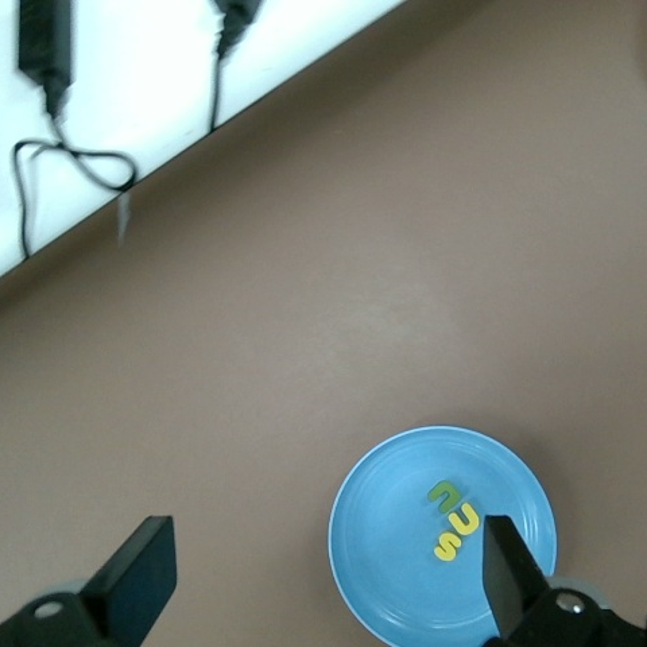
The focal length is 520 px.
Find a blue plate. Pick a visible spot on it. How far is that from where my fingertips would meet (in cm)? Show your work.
Where the fingertips would meet: at (331, 526), depth ≈ 16.4 cm
Blue plate: at (411, 504), depth ≈ 47.7 cm
Forward = object depth - fingertip depth = 47.7 - 16.4 = 31.3 cm
Right of the fingertips ≈ 5.4 cm
Down from the fingertips ≈ 9.8 cm
Straight-line distance = √(forward² + right² + down²) = √(31.3² + 5.4² + 9.8²) = 33.2 cm
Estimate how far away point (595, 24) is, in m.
0.530
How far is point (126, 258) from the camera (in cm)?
53.5
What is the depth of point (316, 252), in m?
0.521
